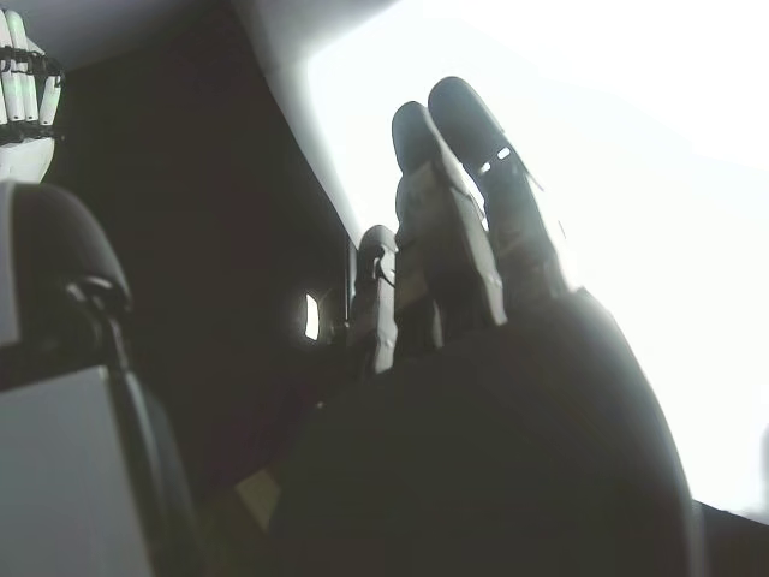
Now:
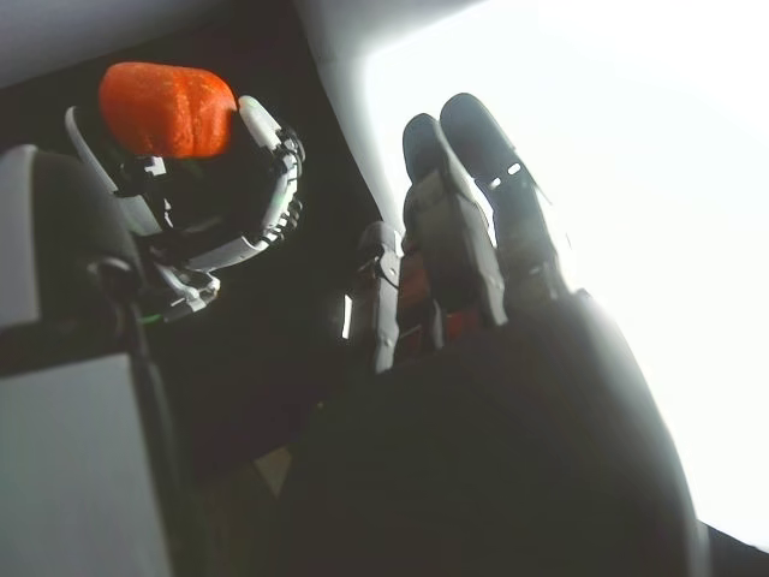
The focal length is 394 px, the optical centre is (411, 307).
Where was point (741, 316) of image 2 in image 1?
[675, 269]
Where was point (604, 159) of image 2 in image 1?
[532, 132]
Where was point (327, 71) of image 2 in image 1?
[273, 78]
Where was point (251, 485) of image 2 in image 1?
[231, 511]
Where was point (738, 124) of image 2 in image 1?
[643, 83]
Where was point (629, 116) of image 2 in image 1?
[548, 88]
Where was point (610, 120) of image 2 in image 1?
[533, 94]
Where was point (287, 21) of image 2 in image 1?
[233, 34]
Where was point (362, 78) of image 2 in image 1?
[306, 81]
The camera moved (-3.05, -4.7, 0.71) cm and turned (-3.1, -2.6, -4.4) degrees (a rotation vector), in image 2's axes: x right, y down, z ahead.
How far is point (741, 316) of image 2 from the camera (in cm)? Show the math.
In image 1: (675, 269)
Lens distortion: small
With the camera's turn undone = (675, 269) rotated by (3.1, 2.6, 4.4) degrees = (706, 268)
Shift in y = 268 - 316 = -48 px
Pixels from centre = 268 - 307 = -39 px
Depth = (focal length * move down - pixels from centre * move ahead) / shift = (394 * (-4.7) - (-39) * 0.71) / (-48) = (-1851.8 - (-27.69)) / (-48) = -1824.11 / (-48) = 38.0 cm
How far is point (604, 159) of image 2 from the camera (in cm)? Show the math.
In image 1: (532, 132)
Lens distortion: small
With the camera's turn undone = (532, 132) rotated by (3.1, 2.6, 4.4) degrees = (570, 114)
Shift in y = 114 - 159 = -45 px
Pixels from centre = 114 - 307 = -193 px
Depth = (focal length * move down - pixels from centre * move ahead) / shift = (394 * (-4.7) - (-193) * 0.71) / (-45) = (-1851.8 - (-137.03)) / (-45) = -1714.77 / (-45) = 38.1 cm
